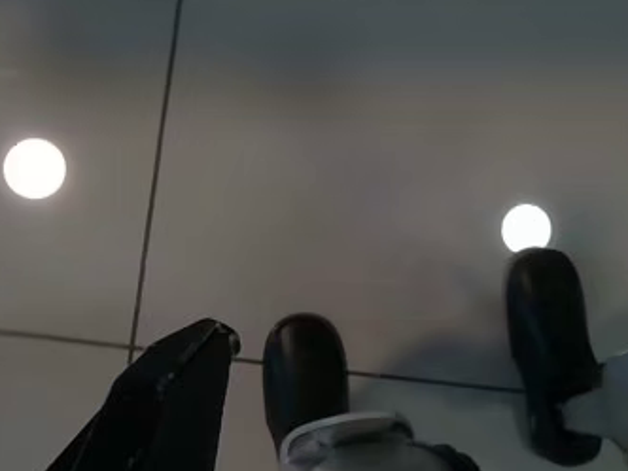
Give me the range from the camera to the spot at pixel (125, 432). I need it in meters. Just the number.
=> 0.081
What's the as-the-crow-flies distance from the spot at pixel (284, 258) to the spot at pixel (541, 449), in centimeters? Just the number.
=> 28.7
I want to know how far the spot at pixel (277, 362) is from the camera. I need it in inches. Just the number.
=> 25.7
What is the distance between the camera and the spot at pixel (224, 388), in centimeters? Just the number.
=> 11.7
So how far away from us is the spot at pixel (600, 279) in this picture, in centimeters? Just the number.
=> 68.7
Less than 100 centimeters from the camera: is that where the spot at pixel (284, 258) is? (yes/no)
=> Yes.
